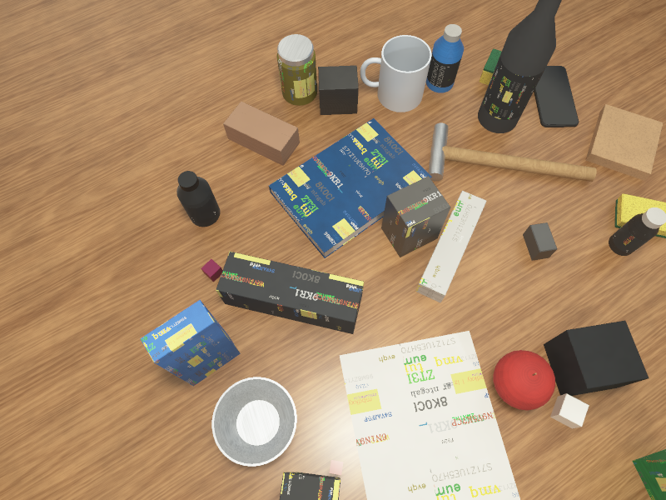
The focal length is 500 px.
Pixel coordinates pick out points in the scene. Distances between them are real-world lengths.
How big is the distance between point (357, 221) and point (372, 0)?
0.552 meters

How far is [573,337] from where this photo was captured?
0.704 metres

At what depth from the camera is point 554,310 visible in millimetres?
813

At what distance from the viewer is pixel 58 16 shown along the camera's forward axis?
42.77 inches

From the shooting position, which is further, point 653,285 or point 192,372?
point 653,285

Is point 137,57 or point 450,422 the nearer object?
point 450,422

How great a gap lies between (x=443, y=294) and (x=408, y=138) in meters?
0.326

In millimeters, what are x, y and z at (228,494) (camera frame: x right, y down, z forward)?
(-147, 344, 709)

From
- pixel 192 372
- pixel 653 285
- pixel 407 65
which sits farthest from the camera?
pixel 407 65

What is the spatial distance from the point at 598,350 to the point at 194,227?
0.661 metres

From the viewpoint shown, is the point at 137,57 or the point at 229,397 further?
the point at 137,57

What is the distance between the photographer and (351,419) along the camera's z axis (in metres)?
0.748

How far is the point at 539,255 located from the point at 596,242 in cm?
11.6

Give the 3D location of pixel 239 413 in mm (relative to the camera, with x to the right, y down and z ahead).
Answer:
(-139, 243, 749)

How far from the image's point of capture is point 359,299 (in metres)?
0.750

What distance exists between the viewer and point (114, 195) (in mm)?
906

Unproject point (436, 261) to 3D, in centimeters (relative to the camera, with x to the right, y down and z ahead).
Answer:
(16.6, 1.8, 80.6)

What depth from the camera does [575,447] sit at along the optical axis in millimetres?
730

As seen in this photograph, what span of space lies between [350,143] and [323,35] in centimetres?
29.7

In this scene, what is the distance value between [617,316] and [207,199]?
2.248ft

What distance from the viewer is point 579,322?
0.804 m

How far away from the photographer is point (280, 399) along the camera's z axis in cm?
74.5

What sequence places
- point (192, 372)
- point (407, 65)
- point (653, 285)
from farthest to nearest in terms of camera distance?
point (407, 65)
point (653, 285)
point (192, 372)
